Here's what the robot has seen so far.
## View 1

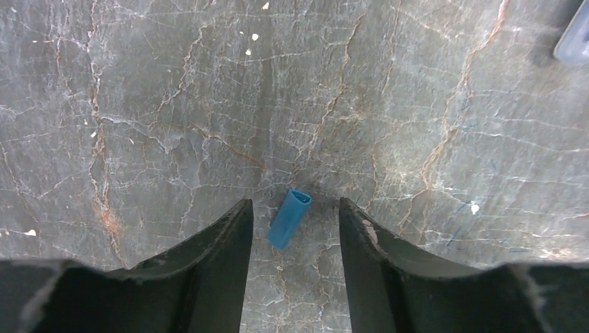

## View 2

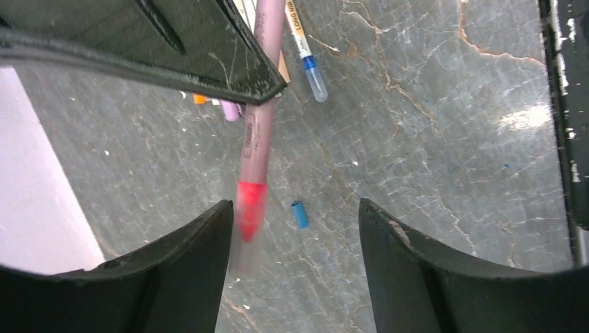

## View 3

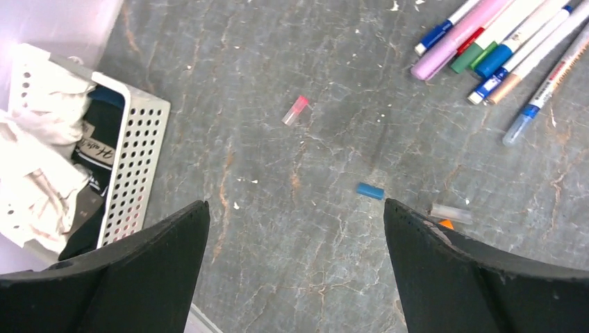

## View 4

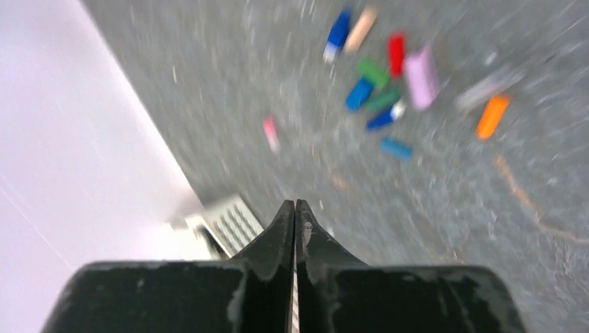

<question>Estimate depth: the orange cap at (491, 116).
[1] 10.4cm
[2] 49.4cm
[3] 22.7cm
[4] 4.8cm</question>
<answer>[3]</answer>
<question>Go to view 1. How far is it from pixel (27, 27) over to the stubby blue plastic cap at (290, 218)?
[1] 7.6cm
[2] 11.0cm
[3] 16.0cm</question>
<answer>[3]</answer>
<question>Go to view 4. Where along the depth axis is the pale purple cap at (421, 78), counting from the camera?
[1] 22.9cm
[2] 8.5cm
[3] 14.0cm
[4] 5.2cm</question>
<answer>[1]</answer>
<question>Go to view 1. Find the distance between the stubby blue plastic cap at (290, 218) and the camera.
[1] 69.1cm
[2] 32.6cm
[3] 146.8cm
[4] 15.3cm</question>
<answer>[4]</answer>
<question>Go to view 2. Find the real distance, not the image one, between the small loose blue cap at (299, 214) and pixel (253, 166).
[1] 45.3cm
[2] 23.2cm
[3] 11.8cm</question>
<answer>[2]</answer>
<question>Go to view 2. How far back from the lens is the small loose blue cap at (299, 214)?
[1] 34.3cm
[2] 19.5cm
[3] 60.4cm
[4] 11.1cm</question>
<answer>[1]</answer>
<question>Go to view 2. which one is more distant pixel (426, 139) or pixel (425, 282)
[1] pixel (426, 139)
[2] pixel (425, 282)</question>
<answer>[1]</answer>
